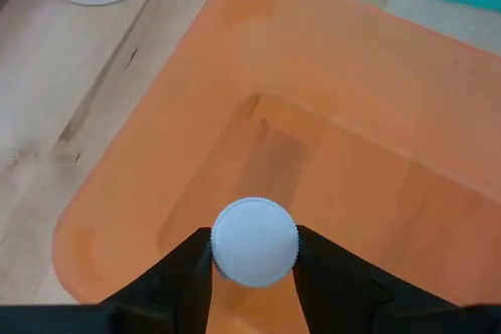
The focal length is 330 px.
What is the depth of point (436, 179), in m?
0.156
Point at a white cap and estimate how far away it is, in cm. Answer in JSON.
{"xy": [254, 232], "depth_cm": 9.5}
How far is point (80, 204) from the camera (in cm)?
17.5
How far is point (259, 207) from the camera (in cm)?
9.6
